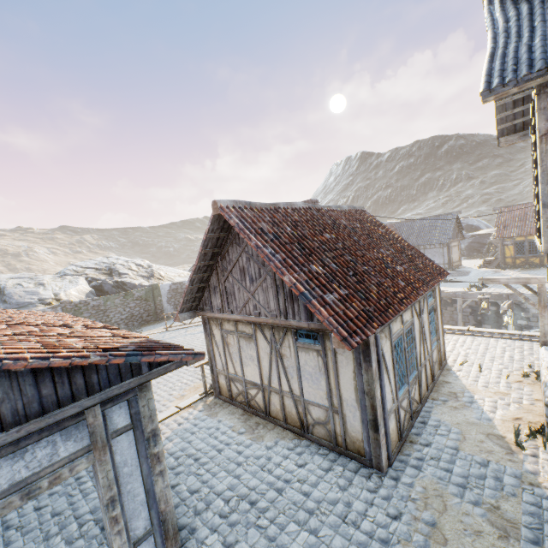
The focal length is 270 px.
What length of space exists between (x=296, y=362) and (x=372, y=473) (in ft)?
8.64

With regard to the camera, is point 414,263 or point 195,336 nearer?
point 414,263

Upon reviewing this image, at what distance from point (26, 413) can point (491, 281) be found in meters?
10.9

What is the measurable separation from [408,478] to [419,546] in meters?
1.26

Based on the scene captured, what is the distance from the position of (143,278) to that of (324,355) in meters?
28.8

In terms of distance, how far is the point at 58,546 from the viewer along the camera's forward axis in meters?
4.95

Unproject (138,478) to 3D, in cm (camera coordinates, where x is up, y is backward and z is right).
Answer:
(-314, -421, -208)

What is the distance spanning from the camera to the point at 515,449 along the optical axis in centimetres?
569

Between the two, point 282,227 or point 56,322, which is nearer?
point 282,227

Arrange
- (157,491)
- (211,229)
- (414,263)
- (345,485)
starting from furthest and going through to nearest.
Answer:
(414,263) > (211,229) > (345,485) > (157,491)

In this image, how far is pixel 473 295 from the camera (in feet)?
60.4

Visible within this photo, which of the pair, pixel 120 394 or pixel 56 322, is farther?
pixel 56 322

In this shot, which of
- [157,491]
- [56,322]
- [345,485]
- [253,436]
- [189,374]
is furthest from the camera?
[189,374]

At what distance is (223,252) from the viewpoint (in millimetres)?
7527

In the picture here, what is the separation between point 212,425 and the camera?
792cm

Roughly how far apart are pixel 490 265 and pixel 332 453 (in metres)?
29.5

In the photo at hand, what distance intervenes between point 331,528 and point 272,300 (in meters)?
4.26

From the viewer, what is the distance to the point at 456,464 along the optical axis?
217 inches

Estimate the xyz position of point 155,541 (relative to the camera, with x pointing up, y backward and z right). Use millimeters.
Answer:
(-4227, -4328, -1873)

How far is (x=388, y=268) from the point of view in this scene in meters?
7.86

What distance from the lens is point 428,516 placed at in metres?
4.59

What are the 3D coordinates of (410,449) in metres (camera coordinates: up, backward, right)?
(-3.88, -6.04, 3.01)

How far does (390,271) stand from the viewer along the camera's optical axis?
7.81m
